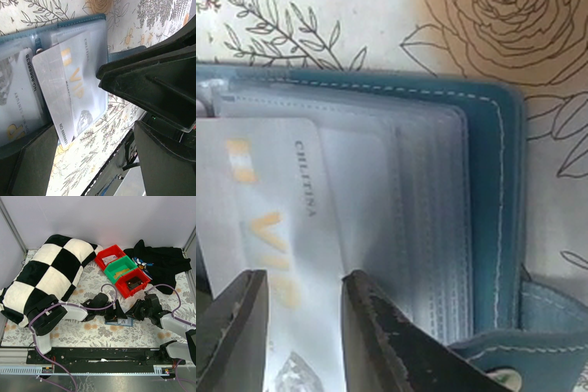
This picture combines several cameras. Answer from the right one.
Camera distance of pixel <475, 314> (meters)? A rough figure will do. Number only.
0.15

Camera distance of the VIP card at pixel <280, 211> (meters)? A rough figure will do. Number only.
0.16

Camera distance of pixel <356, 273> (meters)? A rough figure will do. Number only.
0.14

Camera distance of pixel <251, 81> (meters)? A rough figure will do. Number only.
0.17

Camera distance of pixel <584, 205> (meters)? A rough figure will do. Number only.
0.13

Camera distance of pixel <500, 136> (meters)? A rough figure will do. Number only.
0.13

